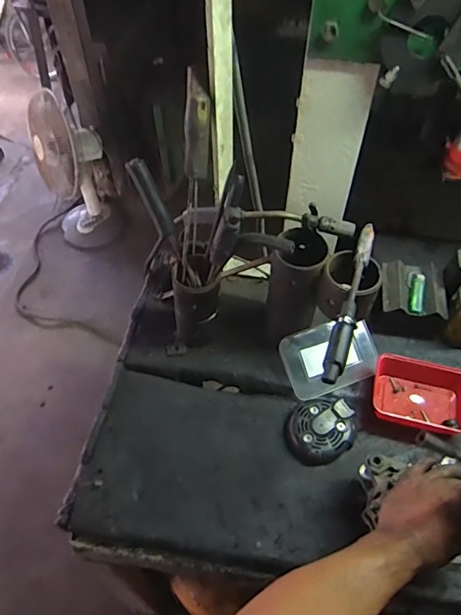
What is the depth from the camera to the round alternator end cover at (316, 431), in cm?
79.6
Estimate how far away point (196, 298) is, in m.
0.806
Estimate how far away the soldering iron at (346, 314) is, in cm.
67.8
